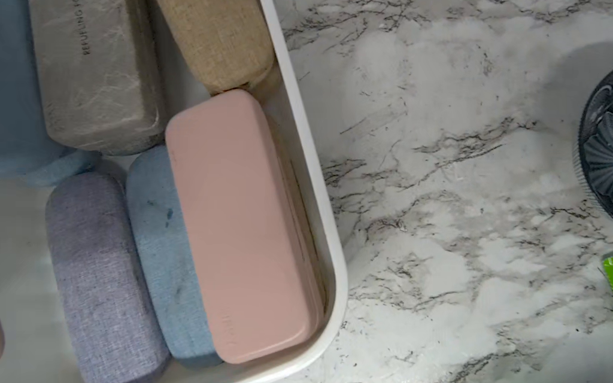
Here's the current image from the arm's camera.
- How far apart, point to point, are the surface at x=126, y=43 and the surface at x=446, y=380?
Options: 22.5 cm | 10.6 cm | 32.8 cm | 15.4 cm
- 32.8 cm
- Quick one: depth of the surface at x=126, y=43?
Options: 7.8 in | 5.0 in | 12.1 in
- 12.1 in
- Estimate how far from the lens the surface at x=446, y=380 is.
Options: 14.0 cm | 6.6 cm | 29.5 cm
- 29.5 cm
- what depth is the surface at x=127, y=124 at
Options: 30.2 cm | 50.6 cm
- 30.2 cm
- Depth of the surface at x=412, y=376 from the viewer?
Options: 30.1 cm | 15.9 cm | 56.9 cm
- 30.1 cm
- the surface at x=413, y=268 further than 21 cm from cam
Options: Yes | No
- Yes
